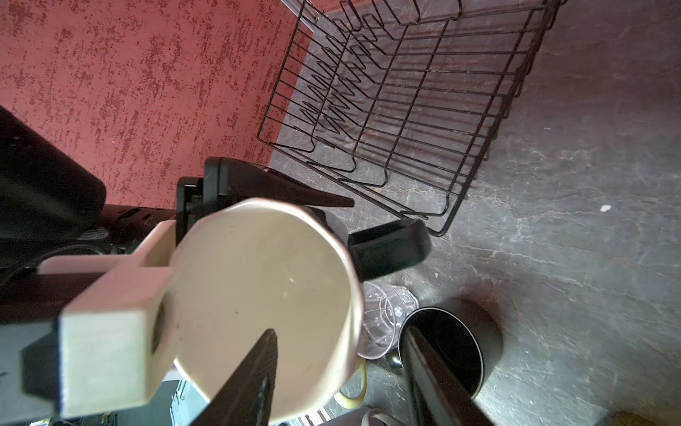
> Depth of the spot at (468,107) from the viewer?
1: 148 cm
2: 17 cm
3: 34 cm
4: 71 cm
3
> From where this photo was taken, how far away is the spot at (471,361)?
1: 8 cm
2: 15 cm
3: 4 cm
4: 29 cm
4
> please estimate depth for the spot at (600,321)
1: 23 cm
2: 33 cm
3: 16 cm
1
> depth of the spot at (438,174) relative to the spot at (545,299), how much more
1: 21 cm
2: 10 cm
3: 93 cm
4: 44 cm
2
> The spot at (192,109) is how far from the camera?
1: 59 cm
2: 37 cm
1
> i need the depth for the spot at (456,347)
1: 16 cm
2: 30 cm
2
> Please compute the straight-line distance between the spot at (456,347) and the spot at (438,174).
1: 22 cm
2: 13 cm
1
